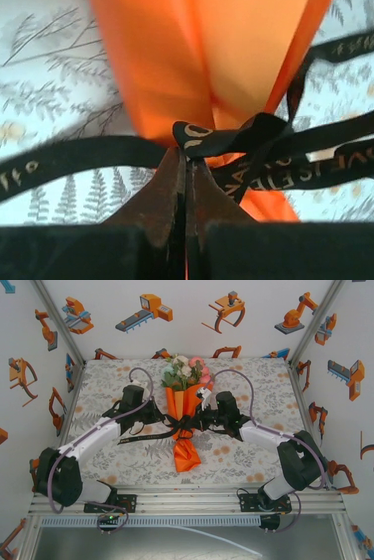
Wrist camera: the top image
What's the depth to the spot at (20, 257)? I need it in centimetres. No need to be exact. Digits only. 3
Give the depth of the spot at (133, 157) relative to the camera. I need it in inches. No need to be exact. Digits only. 11
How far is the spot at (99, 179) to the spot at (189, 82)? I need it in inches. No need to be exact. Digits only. 4
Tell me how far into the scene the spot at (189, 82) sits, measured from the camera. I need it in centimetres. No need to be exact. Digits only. 21
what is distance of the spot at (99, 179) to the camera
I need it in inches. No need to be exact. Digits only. 11
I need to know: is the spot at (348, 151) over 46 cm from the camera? no
